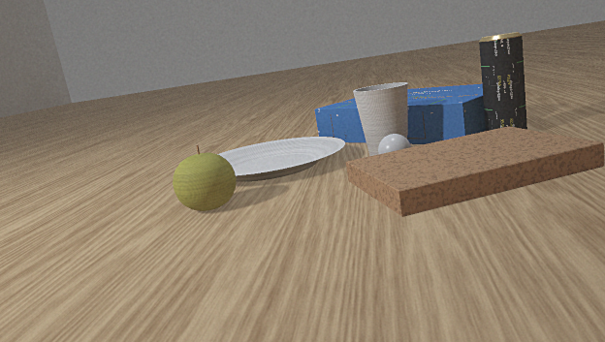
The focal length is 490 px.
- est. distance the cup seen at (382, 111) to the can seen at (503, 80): 16.2 cm
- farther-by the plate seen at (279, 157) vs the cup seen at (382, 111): 12.6 cm
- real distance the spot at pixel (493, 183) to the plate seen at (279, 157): 37.1 cm
